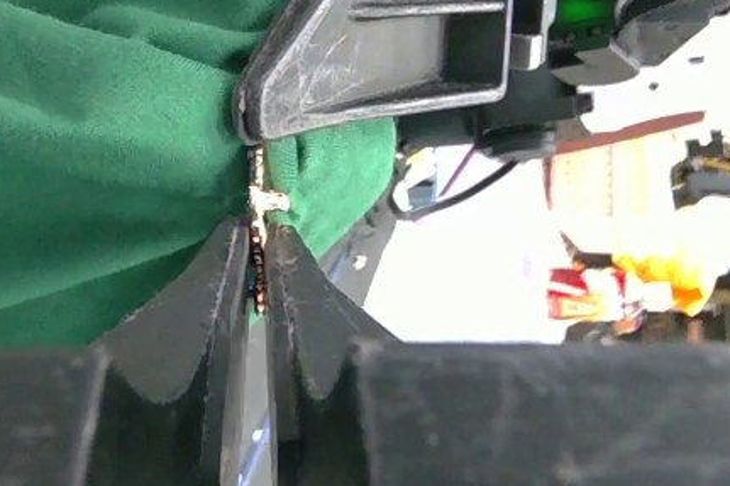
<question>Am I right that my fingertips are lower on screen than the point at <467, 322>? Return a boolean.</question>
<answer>False.</answer>
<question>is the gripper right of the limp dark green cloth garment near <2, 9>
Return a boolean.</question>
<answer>True</answer>
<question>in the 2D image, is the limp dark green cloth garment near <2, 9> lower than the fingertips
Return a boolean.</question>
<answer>False.</answer>
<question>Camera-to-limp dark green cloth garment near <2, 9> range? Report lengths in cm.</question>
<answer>It's 13.4 cm away.</answer>
